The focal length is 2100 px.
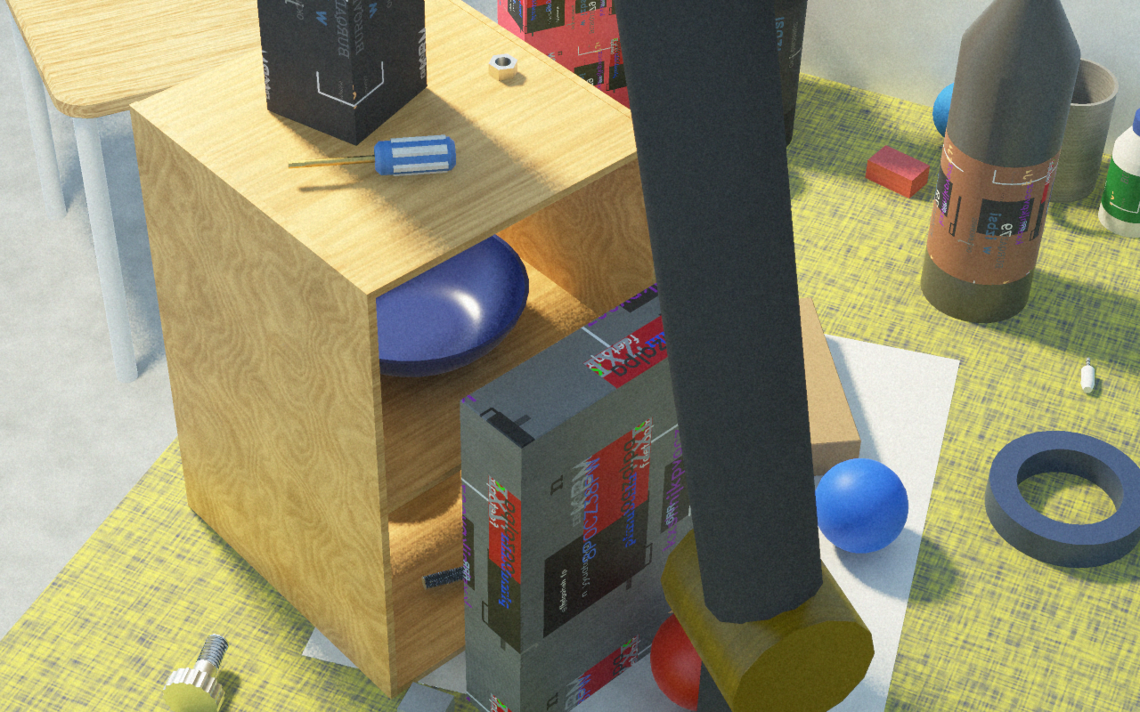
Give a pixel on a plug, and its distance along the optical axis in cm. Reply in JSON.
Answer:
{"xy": [1087, 376], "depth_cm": 162.1}

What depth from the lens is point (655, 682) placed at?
1403 mm

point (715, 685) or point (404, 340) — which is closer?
point (715, 685)

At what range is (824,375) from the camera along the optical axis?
5.188 feet

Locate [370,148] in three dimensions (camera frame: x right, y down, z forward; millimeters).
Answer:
(-119, -124, 1253)

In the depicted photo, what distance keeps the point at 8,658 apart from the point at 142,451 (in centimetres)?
132.5

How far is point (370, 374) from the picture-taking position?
1.19 m

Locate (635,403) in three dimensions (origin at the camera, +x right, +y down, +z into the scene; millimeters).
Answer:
(39, 28, 1240)

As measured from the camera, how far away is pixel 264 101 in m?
1.29

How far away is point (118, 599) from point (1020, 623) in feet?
2.04

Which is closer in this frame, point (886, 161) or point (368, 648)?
point (368, 648)

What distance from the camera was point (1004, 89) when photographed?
5.034ft

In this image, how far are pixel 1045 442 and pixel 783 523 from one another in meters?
0.51

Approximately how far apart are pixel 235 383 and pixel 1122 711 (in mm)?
621

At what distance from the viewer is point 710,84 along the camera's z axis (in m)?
0.89

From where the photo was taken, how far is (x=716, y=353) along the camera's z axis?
1.00 m

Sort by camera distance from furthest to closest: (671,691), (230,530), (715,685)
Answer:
(230,530), (671,691), (715,685)

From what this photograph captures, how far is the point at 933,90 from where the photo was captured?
6.201 feet

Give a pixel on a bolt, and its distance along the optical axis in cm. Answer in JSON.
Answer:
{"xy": [199, 681], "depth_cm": 135.1}
